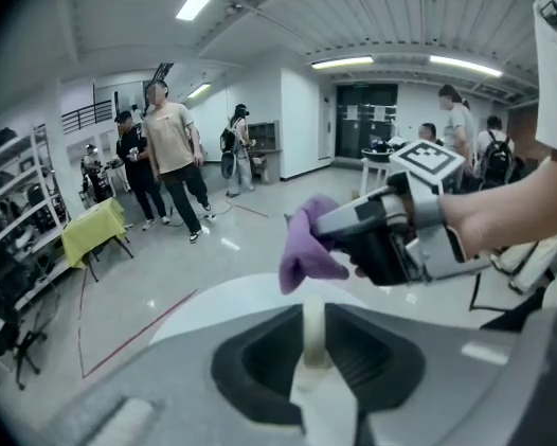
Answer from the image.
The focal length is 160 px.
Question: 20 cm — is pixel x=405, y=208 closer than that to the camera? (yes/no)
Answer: Yes.

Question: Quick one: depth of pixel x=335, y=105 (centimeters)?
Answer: 392.8 cm.

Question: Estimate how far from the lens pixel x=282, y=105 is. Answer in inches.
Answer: 107.7 in.

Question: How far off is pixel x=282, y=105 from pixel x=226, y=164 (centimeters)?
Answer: 158.0 cm.

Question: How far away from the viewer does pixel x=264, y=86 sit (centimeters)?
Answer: 274.3 cm.

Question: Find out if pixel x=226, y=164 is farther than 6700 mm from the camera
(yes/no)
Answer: No.

